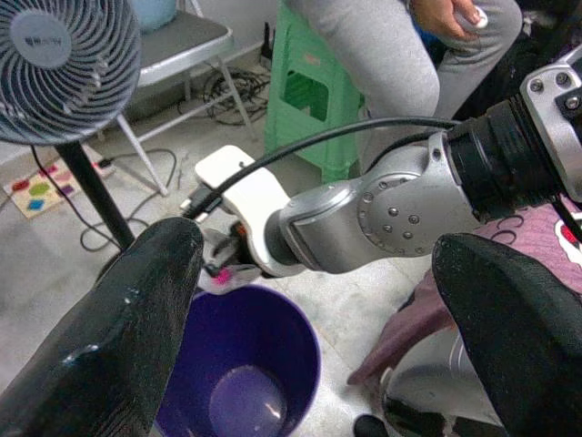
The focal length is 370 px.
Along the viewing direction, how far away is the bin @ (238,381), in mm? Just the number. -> 778
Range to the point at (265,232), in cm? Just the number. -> 27.4
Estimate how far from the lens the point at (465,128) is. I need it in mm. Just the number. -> 189
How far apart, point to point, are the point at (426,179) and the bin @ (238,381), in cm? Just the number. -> 72.0
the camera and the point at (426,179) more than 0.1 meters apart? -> yes
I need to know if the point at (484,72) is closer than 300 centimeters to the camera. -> yes
